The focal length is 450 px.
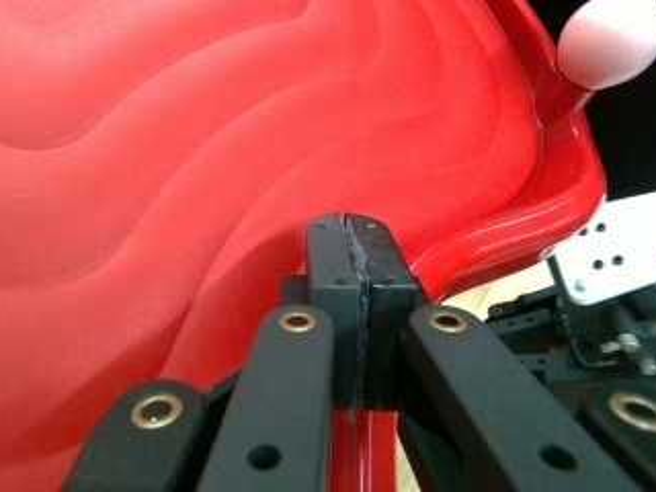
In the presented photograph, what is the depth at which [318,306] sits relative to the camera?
0.08 meters

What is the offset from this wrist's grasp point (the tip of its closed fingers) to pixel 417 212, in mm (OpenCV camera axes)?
(25, -18, 23)

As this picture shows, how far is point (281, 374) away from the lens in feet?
0.20

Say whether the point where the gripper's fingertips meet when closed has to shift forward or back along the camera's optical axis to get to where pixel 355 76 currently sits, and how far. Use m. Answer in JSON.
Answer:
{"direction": "forward", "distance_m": 0.022}

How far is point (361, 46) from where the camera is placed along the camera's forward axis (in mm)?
139

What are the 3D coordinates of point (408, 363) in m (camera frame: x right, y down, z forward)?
(0.014, 0.020, 0.076)

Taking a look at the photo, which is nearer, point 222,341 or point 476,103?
point 222,341

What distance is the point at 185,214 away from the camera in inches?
3.87

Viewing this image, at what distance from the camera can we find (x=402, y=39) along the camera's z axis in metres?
0.15

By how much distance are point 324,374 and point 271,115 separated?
3.09 inches

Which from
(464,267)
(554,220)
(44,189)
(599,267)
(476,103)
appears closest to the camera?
(44,189)

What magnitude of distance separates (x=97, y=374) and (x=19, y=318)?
17 mm

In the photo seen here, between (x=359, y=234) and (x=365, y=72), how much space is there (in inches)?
2.62

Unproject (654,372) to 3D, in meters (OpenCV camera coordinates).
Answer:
(0.139, 0.054, 0.197)

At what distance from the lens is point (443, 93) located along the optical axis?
15.6 cm

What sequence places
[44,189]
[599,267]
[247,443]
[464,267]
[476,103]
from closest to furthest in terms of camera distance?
[247,443] → [44,189] → [464,267] → [476,103] → [599,267]

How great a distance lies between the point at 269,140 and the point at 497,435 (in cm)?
8.8

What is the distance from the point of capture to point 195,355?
0.303 feet

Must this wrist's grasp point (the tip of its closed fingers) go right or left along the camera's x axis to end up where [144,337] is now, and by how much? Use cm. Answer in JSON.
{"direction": "left", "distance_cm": 4.0}

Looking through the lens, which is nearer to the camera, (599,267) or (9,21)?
(9,21)

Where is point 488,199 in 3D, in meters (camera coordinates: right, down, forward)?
(0.054, -0.016, 0.154)

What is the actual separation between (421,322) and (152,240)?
0.190ft

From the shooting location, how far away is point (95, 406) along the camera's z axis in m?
0.08

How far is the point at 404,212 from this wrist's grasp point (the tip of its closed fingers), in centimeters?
3.4

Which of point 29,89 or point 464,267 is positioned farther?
point 464,267

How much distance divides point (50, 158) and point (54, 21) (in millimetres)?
30

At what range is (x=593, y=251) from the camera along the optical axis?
19.7 centimetres
